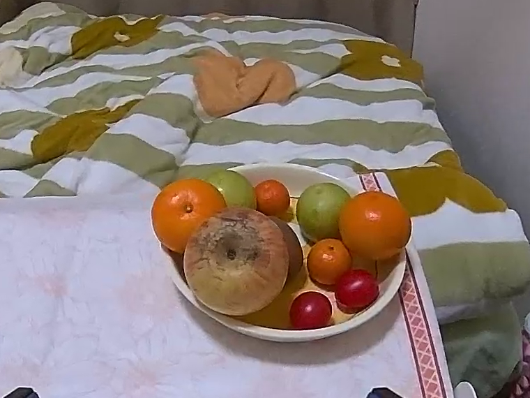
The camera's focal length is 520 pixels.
What's the camera depth reading for the large brownish apple seen at (236, 258)?
~13.5 inches

Before I do anything, I need to know how wide the large brownish apple seen at (236, 258) is.
~2.9 inches

what is distance of the white bowl to the camera
~19.1 inches

